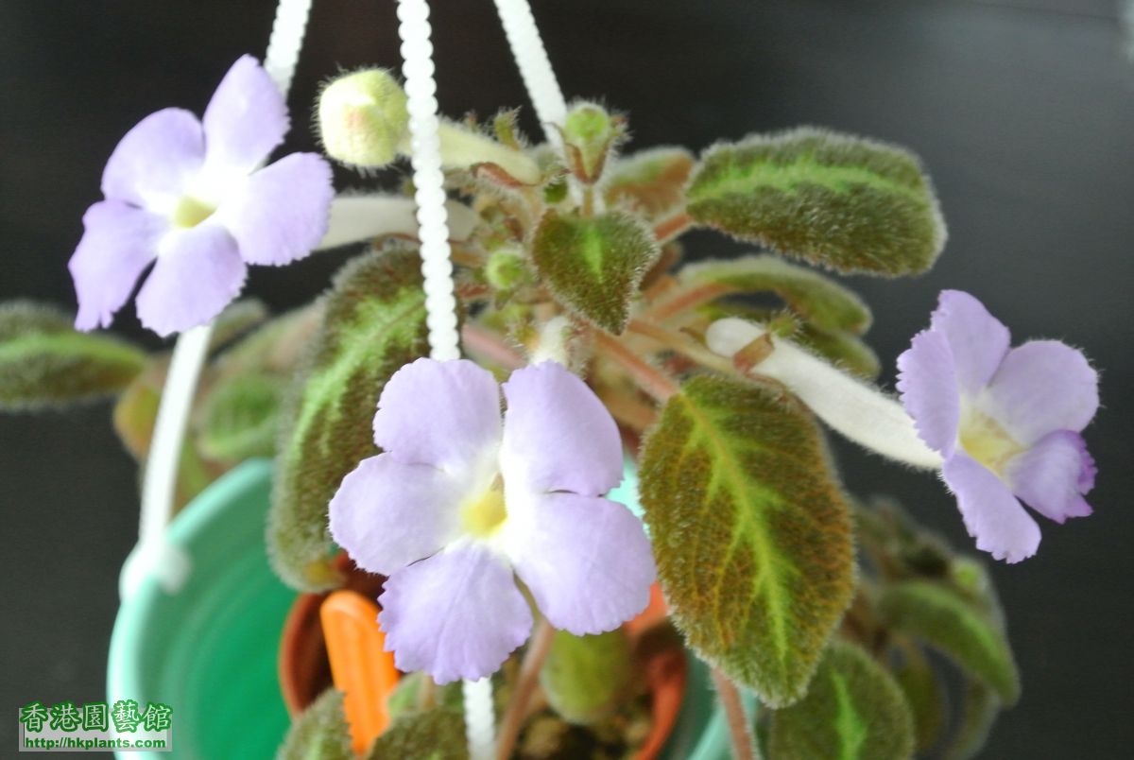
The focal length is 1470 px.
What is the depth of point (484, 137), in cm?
16.1
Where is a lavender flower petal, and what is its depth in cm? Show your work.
Position in the image: (579, 560)
Edge pixels: (505, 482), (639, 612)
Size in pixels = √((639 − 505)² + (612 − 482)²) = 187 px
Real size ≈ 1.7 cm
Depth = focal length × real size / size in pixels = 1470 × 1.7 / 187 = 13.4 cm
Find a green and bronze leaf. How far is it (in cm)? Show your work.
Position in the image: (747, 532)
Edge pixels: (713, 378), (786, 704)
Size in pixels = √((786 − 713)² + (704 − 378)²) = 334 px
Real size ≈ 3.4 cm
Depth = focal length × real size / size in pixels = 1470 × 3.4 / 334 = 15.0 cm
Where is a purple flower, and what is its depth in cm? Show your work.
Position in the image: (491, 515)
Edge pixels: (461, 361), (514, 648)
Size in pixels = √((514 − 461)² + (648 − 361)²) = 292 px
Real size ≈ 2.7 cm
Depth = focal length × real size / size in pixels = 1470 × 2.7 / 292 = 13.6 cm
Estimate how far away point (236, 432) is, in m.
0.211
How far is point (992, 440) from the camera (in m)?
0.148
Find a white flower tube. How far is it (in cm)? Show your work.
Position in the image: (830, 392)
Edge pixels: (714, 322), (939, 463)
Size in pixels = √((939 − 714)² + (463 − 322)²) = 266 px
Real size ≈ 2.8 cm
Depth = focal length × real size / size in pixels = 1470 × 2.8 / 266 = 15.5 cm
